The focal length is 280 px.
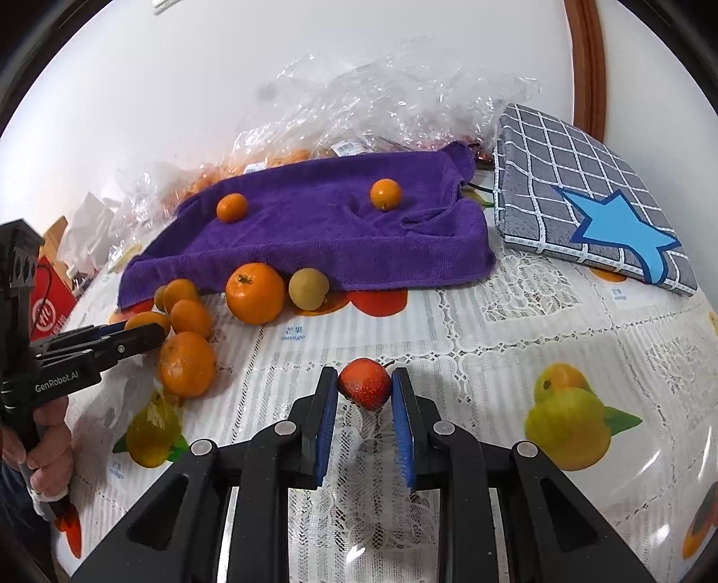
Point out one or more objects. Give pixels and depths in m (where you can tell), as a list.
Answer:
- small red fruit (365,389): 0.104 m
- blue star (593,202)
- red box (45,310)
- fruit-print tablecloth (516,341): 0.145 m

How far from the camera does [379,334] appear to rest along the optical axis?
0.166m

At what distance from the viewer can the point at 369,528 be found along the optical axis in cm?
8.9

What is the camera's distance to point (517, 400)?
121 mm

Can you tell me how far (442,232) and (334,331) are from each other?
0.118m

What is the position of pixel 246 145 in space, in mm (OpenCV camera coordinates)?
(-208, -283, 399)

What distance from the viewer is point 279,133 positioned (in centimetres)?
39.3

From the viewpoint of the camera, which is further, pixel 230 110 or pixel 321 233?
pixel 230 110

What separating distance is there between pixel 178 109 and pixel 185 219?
35.0 centimetres

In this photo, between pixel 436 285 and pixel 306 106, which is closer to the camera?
pixel 436 285

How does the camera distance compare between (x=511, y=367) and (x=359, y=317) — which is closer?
(x=511, y=367)

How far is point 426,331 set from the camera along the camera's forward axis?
0.162 m

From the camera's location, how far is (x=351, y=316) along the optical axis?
0.589 feet

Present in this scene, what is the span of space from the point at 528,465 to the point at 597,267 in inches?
8.28

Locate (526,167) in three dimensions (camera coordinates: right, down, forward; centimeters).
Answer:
(18.2, -15.4, 24.4)

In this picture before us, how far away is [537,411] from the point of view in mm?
114

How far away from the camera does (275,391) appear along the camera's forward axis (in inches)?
5.77

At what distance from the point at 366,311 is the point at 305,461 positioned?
0.404 feet
